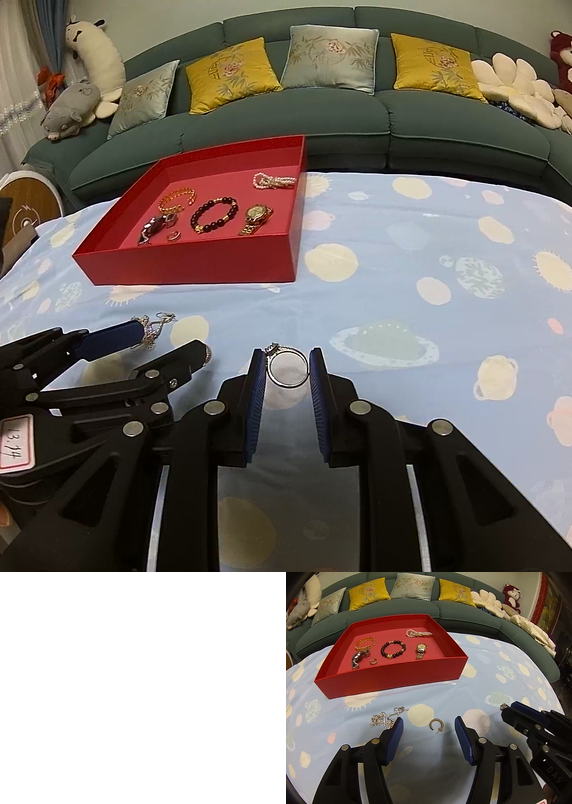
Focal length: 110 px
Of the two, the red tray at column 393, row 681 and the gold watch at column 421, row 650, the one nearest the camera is the red tray.
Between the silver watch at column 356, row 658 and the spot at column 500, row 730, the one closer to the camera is the spot at column 500, row 730.
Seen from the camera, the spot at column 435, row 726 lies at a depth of 5 inches.
